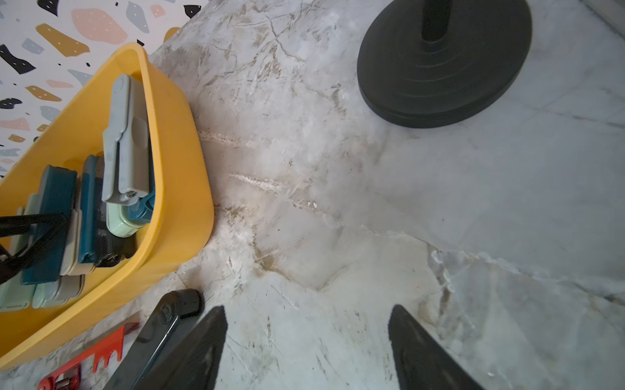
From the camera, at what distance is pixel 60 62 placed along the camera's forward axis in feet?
1.202

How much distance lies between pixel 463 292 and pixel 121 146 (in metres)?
0.319

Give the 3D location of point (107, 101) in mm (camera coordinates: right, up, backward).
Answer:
(-256, 109, -278)

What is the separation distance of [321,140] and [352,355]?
0.158 metres

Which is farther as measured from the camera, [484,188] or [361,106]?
[361,106]

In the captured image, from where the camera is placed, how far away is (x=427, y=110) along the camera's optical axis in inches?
6.02

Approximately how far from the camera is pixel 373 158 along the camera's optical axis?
0.176 metres

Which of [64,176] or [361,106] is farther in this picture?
[64,176]

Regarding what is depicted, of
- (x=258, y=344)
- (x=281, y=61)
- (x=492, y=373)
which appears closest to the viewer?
(x=492, y=373)

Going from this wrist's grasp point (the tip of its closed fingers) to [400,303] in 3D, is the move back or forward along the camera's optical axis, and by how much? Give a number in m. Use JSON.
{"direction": "forward", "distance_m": 0.052}

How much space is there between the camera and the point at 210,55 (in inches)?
11.73

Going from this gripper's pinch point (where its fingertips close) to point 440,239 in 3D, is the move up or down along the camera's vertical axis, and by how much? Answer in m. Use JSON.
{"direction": "up", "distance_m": 0.022}

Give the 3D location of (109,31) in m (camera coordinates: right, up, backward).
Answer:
(-0.318, 0.243, -0.350)

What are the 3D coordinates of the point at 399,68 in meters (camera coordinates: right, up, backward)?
(0.069, 0.088, -0.164)

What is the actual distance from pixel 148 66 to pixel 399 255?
28.1cm

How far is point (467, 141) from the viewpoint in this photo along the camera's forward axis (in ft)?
0.498

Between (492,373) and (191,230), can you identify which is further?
(191,230)

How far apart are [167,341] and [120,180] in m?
0.147

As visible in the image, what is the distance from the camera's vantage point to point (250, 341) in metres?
0.184

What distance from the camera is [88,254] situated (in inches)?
10.32

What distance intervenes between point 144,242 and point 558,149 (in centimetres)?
27.3

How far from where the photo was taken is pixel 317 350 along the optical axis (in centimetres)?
16.1

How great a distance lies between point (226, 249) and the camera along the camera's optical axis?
215mm

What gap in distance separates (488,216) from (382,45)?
0.141m

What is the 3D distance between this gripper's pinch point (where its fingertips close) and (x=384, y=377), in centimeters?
9.1

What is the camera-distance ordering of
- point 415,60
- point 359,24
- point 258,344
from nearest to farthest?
1. point 415,60
2. point 258,344
3. point 359,24

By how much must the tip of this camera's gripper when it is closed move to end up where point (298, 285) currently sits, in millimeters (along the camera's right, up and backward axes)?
(-8, -19, -83)
